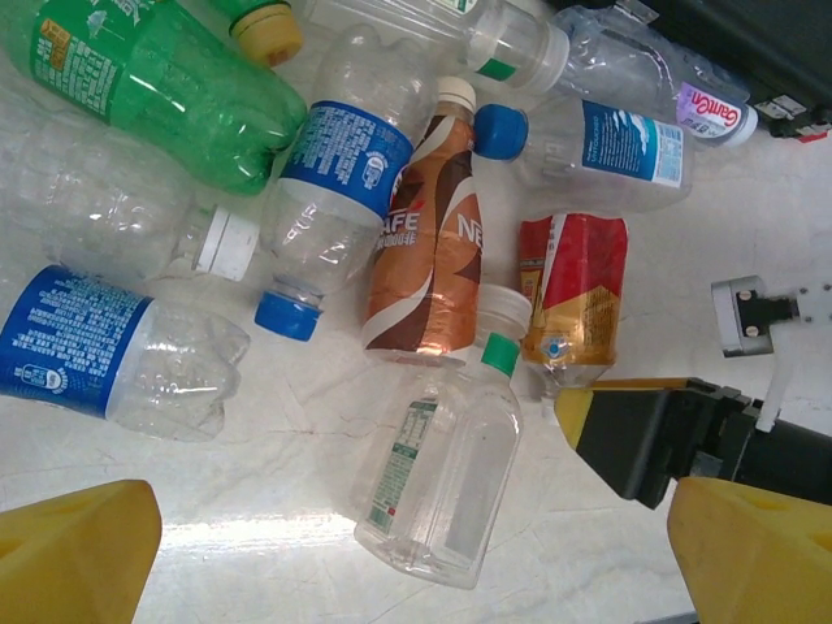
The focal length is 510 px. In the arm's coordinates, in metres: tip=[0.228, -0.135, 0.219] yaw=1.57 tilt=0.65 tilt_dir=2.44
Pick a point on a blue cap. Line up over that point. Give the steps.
Blue cap: pixel (501, 126)
Going straight down, the gripper lands at: (245, 388)
Gap right in the picture: about 0.133 m
Gap up in the picture: about 0.147 m
Picture right, in the arm's axes = (cos(yaw), sin(yaw)) = (cos(1.57), sin(1.57)) = (0.001, 1.000)
Picture up, in the arm's axes = (-sin(yaw), cos(yaw)) = (-1.000, 0.001)
Move = gap right * picture right + gap up * picture up = 0.133 * (0.001, 1.000) + 0.147 * (-1.000, 0.001) = (-0.147, 0.133) m
New position = tip + move = (0.228, -0.135) + (-0.147, 0.133) = (0.081, -0.002) m
Distance to move = sqrt((-0.147)^2 + 0.133^2) = 0.198 m
Lined up to begin with (within 0.02 m)? 0.198 >= 0.02, so no
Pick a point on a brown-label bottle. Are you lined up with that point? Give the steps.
Brown-label bottle: pixel (429, 250)
Going straight down, the gripper lands at: (245, 388)
Gap right in the picture: about 0.080 m
Gap up in the picture: about 0.071 m
Picture right, in the arm's axes = (cos(yaw), sin(yaw)) = (cos(1.57), sin(1.57)) = (0.001, 1.000)
Picture up, in the arm's axes = (-sin(yaw), cos(yaw)) = (-1.000, 0.001)
Move = gap right * picture right + gap up * picture up = 0.080 * (0.001, 1.000) + 0.071 * (-1.000, 0.001) = (-0.071, 0.080) m
New position = tip + move = (0.228, -0.135) + (-0.071, 0.080) = (0.157, -0.055) m
Distance to move = sqrt((-0.071)^2 + 0.080^2) = 0.107 m
Lined up (within 0.02 m)? 0.107 >= 0.02, so no
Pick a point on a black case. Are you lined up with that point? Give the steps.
Black case: pixel (772, 42)
Going straight down, the gripper lands at: (245, 388)
Gap right in the picture: about 0.342 m
Gap up in the picture: about 0.231 m
Picture right, in the arm's axes = (cos(yaw), sin(yaw)) = (cos(1.57), sin(1.57)) = (0.001, 1.000)
Picture up, in the arm's axes = (-sin(yaw), cos(yaw)) = (-1.000, 0.001)
Move = gap right * picture right + gap up * picture up = 0.342 * (0.001, 1.000) + 0.231 * (-1.000, 0.001) = (-0.231, 0.342) m
New position = tip + move = (0.228, -0.135) + (-0.231, 0.342) = (-0.003, 0.207) m
Distance to move = sqrt((-0.231)^2 + 0.342^2) = 0.413 m
Lined up (within 0.02 m)? 0.413 >= 0.02, so no
